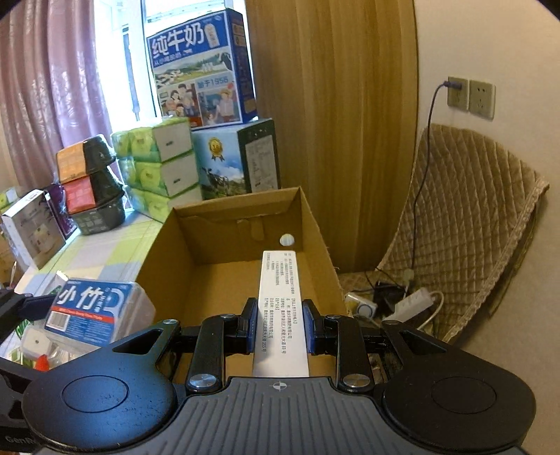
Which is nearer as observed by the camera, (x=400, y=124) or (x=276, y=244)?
(x=276, y=244)

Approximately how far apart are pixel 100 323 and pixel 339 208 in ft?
2.609

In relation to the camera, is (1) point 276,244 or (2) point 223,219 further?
(1) point 276,244

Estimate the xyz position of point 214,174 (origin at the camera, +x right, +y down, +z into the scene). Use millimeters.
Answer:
(-150, -162, 599)

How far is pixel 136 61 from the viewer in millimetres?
1289

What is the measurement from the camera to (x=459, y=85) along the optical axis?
46.0 cm

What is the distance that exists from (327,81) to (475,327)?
2.631ft

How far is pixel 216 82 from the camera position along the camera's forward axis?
491mm

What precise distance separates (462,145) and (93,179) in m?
0.932

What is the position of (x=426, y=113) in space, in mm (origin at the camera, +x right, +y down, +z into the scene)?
(457, -397, 644)

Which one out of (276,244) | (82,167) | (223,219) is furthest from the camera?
(82,167)

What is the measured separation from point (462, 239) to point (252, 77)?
0.661 metres

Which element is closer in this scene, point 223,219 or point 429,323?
point 223,219

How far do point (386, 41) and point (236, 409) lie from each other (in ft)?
2.800

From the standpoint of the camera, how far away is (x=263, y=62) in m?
0.559

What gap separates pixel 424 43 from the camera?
51.8 centimetres

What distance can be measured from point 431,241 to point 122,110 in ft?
6.063

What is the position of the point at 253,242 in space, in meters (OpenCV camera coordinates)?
(-0.042, -0.001, 0.456)

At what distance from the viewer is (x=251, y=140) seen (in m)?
0.533

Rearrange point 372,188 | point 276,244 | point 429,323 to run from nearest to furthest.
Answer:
point 276,244
point 429,323
point 372,188

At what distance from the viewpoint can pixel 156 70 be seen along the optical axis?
488 millimetres

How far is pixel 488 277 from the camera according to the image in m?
0.430

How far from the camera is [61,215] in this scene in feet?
1.965
